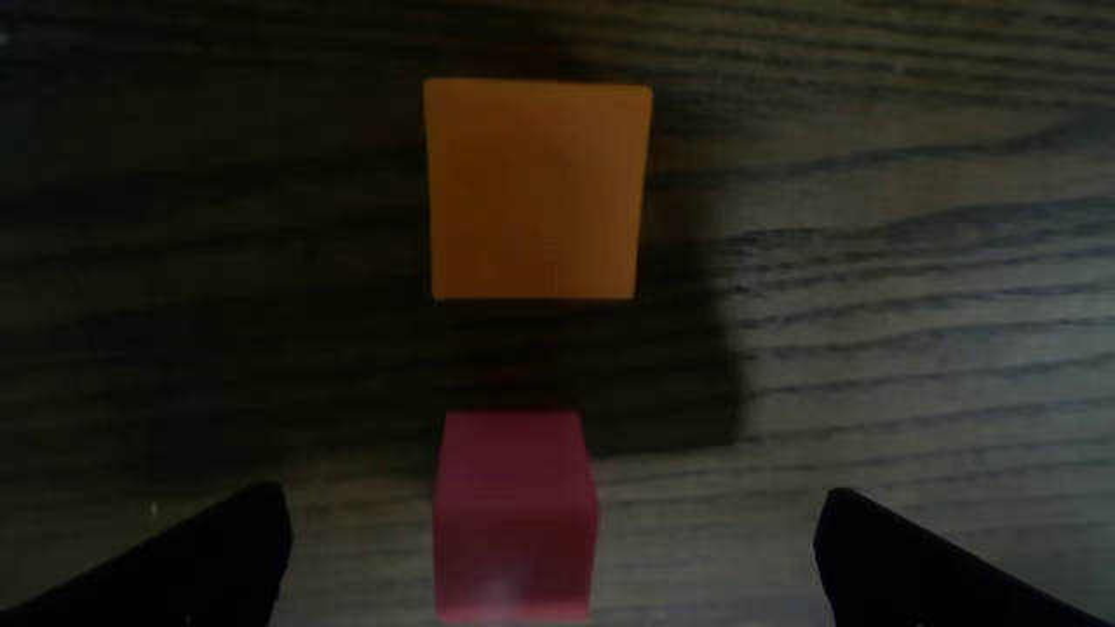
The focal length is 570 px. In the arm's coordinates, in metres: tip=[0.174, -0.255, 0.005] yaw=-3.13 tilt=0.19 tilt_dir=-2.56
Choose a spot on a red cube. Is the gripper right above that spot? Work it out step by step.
Red cube: pixel (514, 512)
Spot straight below the gripper: (546, 523)
Offset right in the image: about -0.006 m
Offset up in the image: about 0.010 m
Image right, in the arm's axes = (cos(yaw), sin(yaw)) = (cos(-3.13), sin(-3.13)) = (-1.000, -0.012)
Image up, in the arm's axes = (-sin(yaw), cos(yaw)) = (0.012, -1.000)
Move = offset right * image right + offset up * image up = -0.006 * (-1.000, -0.012) + 0.010 * (0.012, -1.000) = (0.006, -0.010) m
New position = tip + move = (0.174, -0.255) + (0.006, -0.010) = (0.180, -0.265) m
Length of the move = sqrt(0.006^2 + (-0.010)^2) = 0.012 m
Lined up (within 0.02 m)? 0.012 < 0.02, so yes
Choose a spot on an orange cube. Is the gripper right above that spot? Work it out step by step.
Orange cube: pixel (535, 188)
Spot straight below the gripper: (546, 523)
Offset right in the image: about -0.002 m
Offset up in the image: about 0.058 m
Image right, in the arm's axes = (cos(yaw), sin(yaw)) = (cos(-3.13), sin(-3.13)) = (-1.000, -0.012)
Image up, in the arm's axes = (-sin(yaw), cos(yaw)) = (0.012, -1.000)
Move = offset right * image right + offset up * image up = -0.002 * (-1.000, -0.012) + 0.058 * (0.012, -1.000) = (0.003, -0.058) m
New position = tip + move = (0.174, -0.255) + (0.003, -0.058) = (0.177, -0.313) m
Length of the move = sqrt(0.003^2 + (-0.058)^2) = 0.058 m
Lined up (within 0.02 m)? 0.058 >= 0.02, so no
